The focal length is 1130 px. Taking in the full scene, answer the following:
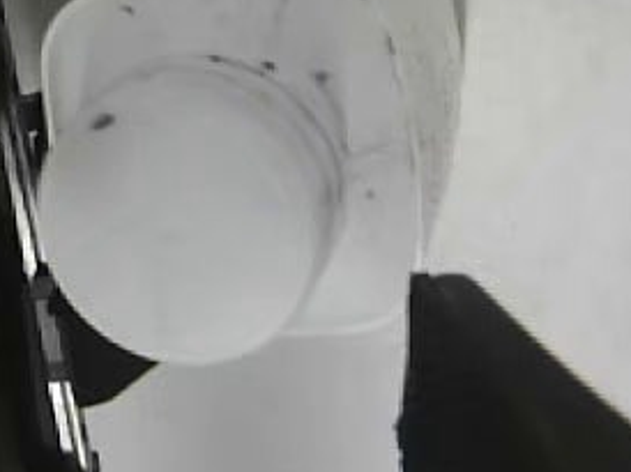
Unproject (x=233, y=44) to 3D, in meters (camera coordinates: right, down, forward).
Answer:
(-0.012, -0.027, 0.159)

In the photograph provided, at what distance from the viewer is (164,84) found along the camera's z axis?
14.8cm

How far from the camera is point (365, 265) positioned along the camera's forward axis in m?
0.169

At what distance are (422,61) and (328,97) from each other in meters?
0.036

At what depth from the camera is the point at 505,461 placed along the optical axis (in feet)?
0.303

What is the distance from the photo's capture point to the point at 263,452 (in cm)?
32.0

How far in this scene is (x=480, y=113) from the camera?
266mm

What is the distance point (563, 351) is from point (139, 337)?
164 mm

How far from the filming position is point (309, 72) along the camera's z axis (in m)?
0.158

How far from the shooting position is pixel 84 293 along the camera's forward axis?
0.149m

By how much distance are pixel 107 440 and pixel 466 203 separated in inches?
5.03

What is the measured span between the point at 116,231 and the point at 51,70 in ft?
0.125

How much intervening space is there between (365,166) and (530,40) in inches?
4.21

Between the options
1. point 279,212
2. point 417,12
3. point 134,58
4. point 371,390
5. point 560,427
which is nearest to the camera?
point 560,427

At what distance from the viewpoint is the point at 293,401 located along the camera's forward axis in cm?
31.1

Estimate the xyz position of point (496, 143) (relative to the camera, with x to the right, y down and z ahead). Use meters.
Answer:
(0.042, -0.022, 0.269)

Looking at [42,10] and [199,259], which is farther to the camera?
[42,10]

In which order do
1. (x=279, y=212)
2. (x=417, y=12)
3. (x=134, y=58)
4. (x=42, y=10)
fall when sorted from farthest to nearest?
(x=42, y=10) > (x=417, y=12) > (x=134, y=58) > (x=279, y=212)

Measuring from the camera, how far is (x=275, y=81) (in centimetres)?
15.6

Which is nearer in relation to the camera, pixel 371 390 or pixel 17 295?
pixel 17 295

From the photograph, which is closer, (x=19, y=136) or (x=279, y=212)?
(x=279, y=212)

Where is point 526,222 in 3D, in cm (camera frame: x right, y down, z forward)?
(5.0, -0.4, 27.6)

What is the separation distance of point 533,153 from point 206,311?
14.1cm
